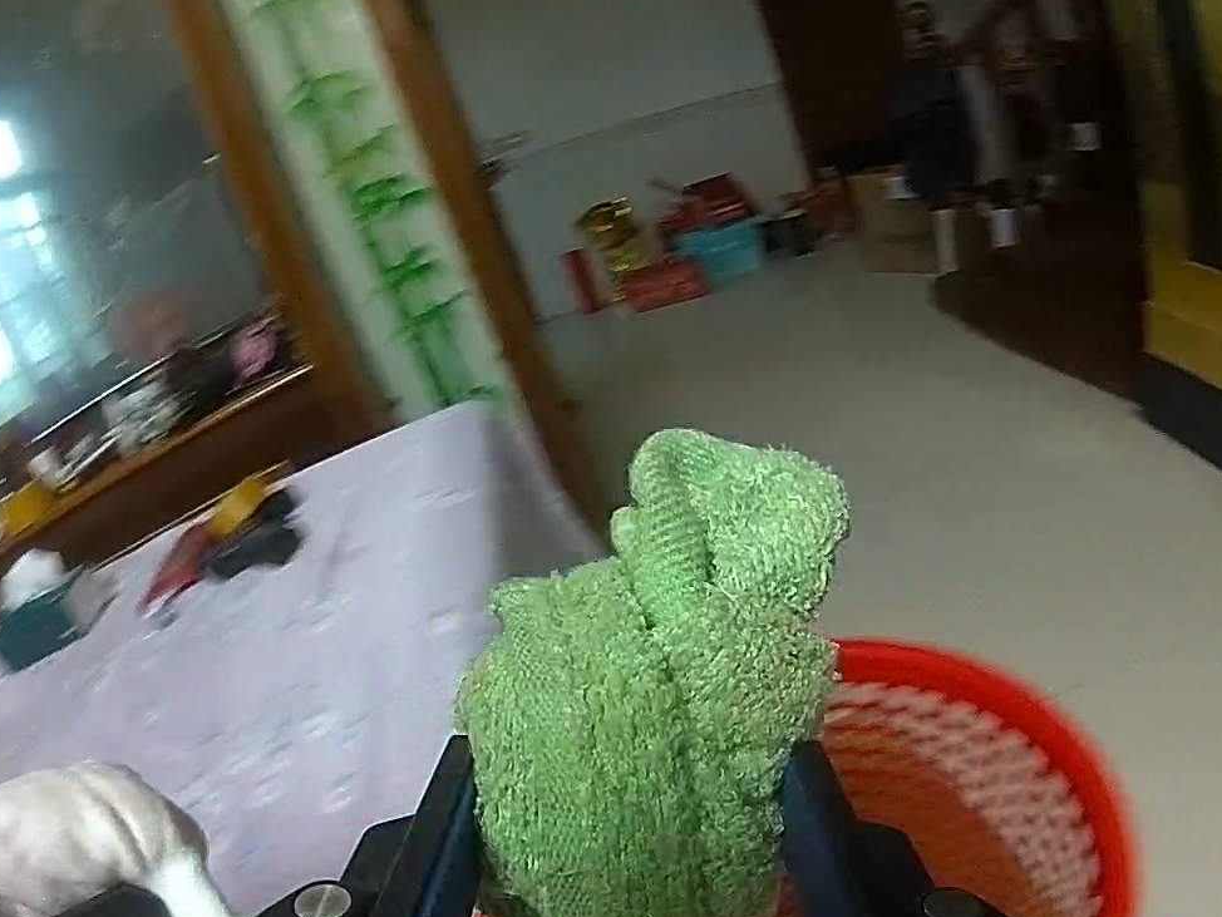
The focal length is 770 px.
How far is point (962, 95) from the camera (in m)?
2.201
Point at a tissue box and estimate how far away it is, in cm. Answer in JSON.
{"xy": [43, 612], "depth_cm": 66.2}
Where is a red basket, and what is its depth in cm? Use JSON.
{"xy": [1009, 794], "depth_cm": 24.9}
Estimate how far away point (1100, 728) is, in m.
1.085
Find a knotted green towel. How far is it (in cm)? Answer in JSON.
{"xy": [658, 731], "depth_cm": 10.4}
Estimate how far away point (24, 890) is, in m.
0.125
